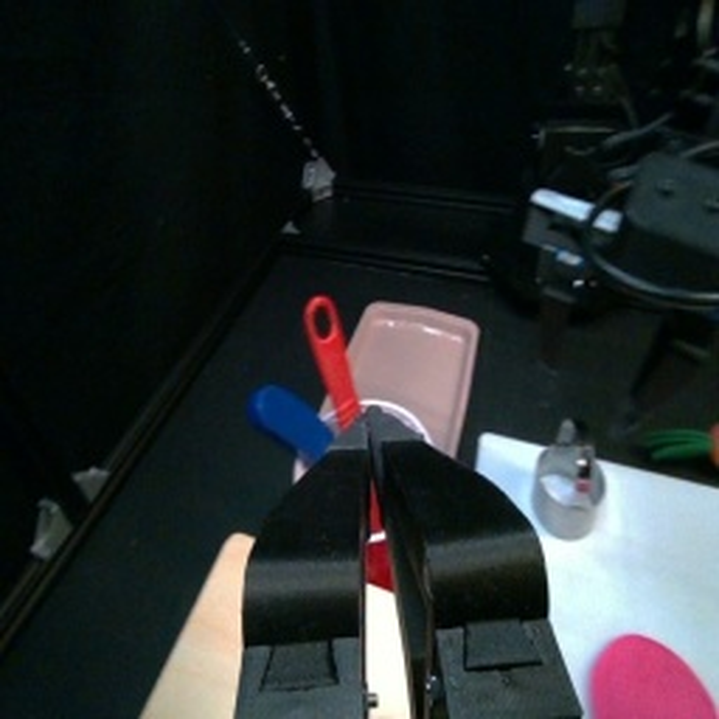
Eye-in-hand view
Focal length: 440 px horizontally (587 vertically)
In camera coordinates, point x=147, y=554 has a depth of 17.6 in.
Looking through the camera, point x=484, y=374 is about 21.8 in away.
In camera coordinates, point x=139, y=563 has a depth of 17.4 in.
The distance of point x=641, y=495 from point x=147, y=554 is about 19.7 in.
Along the optical axis, point x=262, y=276 is offset behind point x=641, y=495 by 12.4 in.
Seen from the camera, point x=279, y=54 lies at a depth of 29.0 in.
Point x=386, y=77 appears at a camera distance of 30.6 in.
